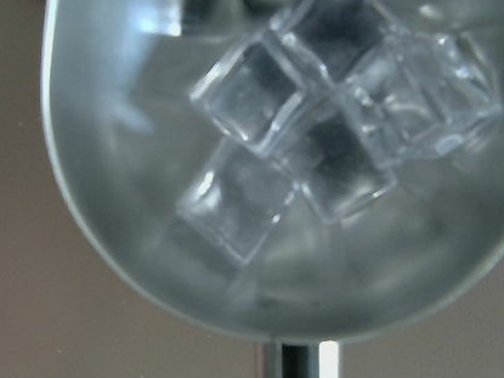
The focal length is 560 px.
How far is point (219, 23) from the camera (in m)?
0.10
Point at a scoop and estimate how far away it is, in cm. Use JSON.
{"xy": [153, 15], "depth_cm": 10.3}
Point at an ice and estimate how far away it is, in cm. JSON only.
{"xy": [239, 195], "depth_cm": 10.8}
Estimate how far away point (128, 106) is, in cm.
10.9
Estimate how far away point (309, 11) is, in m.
0.10
